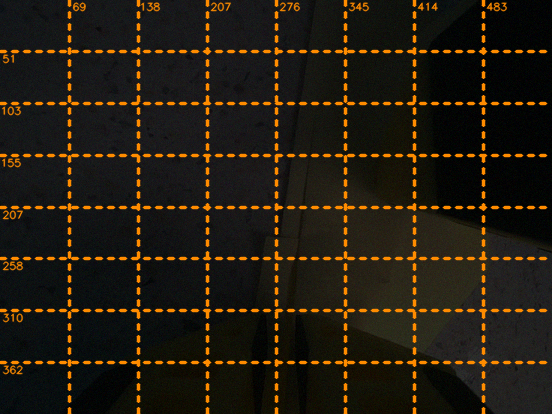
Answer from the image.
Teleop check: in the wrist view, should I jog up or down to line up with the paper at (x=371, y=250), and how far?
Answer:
0.9 cm up.
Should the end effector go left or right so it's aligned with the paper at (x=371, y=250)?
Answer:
Right.
